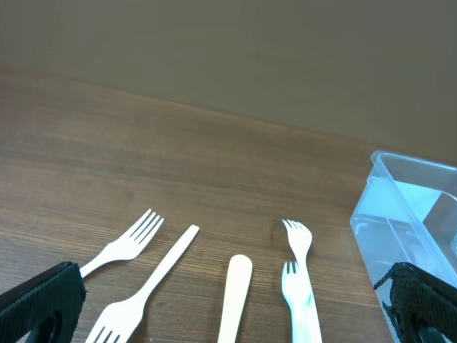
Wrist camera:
Would a small move of the gripper to the camera's left take it farther from the long white handle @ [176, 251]?

no

Viewing the camera frame correctly, on which side of the gripper is the long white handle, left or right?

left

